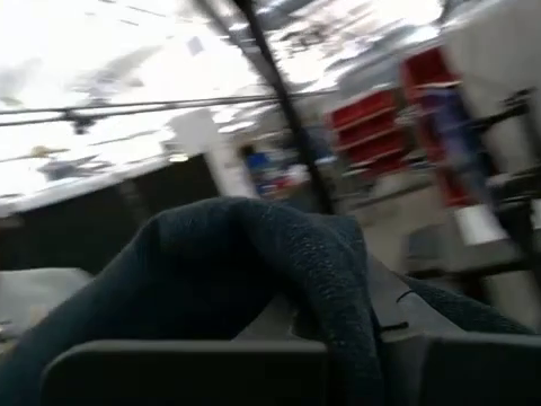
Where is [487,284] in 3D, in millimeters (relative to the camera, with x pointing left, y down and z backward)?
(-676, 255, -1098)

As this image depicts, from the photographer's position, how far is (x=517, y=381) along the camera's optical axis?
0.03 m

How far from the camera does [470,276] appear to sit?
3.708ft

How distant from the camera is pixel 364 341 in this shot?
6.3 cm

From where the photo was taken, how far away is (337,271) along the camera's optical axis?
0.07 metres

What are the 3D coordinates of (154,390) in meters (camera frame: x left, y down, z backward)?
(0.011, 0.018, -0.036)

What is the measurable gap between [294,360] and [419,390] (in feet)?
0.07

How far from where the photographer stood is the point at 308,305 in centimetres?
7.0

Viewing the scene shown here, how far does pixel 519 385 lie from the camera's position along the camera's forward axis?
33 millimetres

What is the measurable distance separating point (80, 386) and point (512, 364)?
0.04m

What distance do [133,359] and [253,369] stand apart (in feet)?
0.04

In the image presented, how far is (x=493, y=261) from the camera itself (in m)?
1.09

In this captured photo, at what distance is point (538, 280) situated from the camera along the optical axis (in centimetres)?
71.2

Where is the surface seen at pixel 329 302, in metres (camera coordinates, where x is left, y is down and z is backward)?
(-0.011, 0.019, -0.069)

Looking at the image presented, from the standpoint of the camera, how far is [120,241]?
2.38 metres
